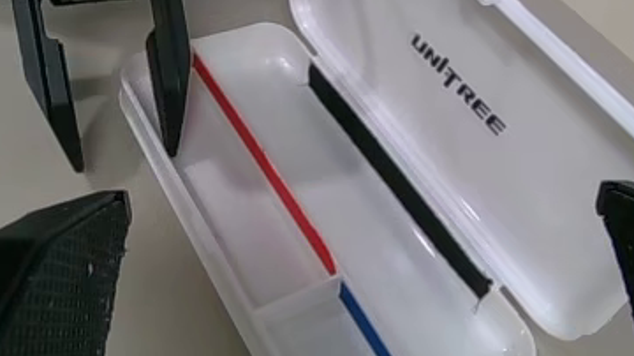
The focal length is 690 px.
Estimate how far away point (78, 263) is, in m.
0.08
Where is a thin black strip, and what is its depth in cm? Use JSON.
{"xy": [331, 99], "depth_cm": 32.7}
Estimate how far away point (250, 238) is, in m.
0.27
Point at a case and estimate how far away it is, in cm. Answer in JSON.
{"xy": [383, 178], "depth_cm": 30.2}
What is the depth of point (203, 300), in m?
0.25
